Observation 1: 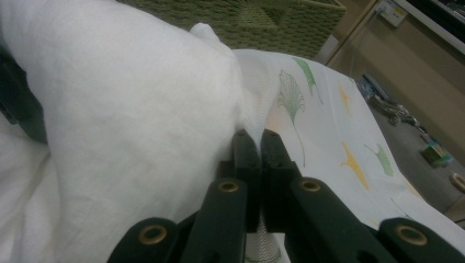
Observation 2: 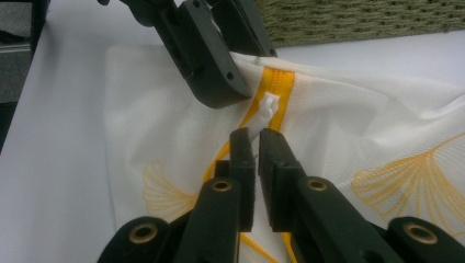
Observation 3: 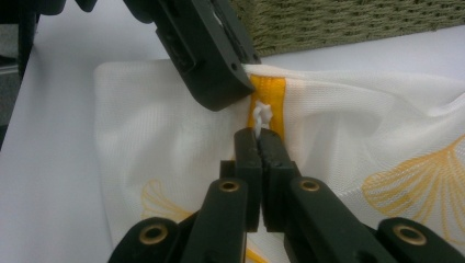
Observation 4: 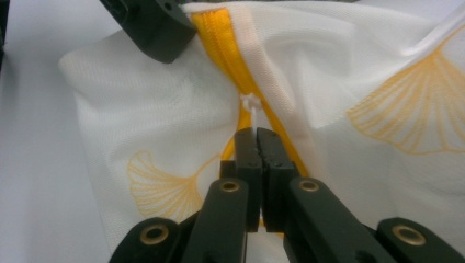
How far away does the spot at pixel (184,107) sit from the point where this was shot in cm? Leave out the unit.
15
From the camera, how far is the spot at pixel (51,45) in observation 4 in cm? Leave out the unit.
23
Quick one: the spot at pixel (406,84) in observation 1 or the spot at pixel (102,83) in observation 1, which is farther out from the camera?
spot at pixel (406,84) in observation 1
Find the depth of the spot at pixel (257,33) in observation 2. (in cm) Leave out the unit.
14
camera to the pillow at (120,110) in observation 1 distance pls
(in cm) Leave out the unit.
9
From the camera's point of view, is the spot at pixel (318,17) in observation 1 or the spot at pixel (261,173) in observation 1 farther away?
spot at pixel (318,17) in observation 1
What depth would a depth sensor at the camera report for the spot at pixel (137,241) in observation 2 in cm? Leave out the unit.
5
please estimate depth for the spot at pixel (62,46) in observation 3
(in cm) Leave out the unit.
23
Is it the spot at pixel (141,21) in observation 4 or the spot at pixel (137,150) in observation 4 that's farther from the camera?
spot at pixel (137,150) in observation 4
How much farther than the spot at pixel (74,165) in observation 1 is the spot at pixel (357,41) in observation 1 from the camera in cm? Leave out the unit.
134
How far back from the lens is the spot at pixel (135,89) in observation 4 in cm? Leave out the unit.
15
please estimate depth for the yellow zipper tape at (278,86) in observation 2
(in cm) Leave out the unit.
12
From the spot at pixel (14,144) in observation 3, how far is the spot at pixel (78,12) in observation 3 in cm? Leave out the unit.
17
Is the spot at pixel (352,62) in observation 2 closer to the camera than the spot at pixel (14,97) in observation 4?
No
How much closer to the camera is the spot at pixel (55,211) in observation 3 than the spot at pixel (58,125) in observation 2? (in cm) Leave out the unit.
3
